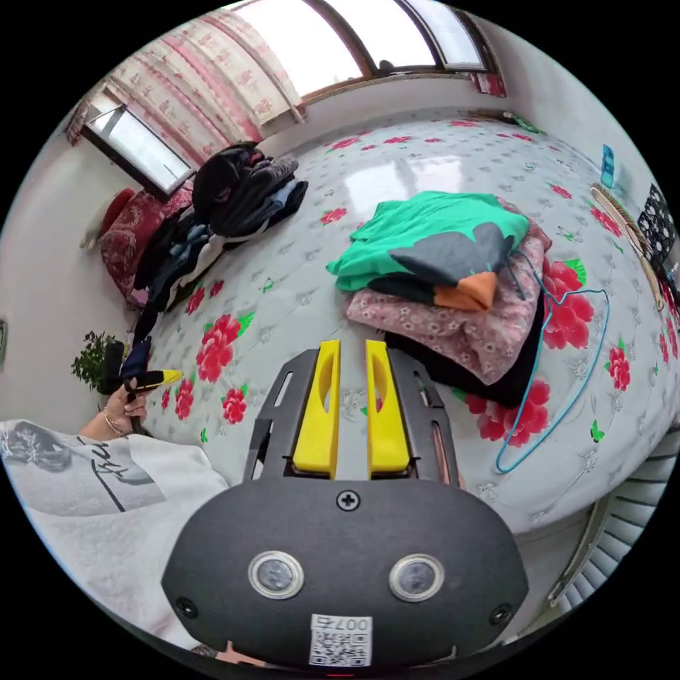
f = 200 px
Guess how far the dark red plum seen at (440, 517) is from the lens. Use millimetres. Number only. No dark red plum in this image
Which is nearer in depth, the bed cover seen at (299, 283) or the surface at (254, 513)? surface at (254, 513)
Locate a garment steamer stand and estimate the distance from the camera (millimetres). Garment steamer stand not found
Of the surface at (178, 329) and the surface at (195, 381), is the latter farther from the camera? Write 1 for yes and 0 for no. 0
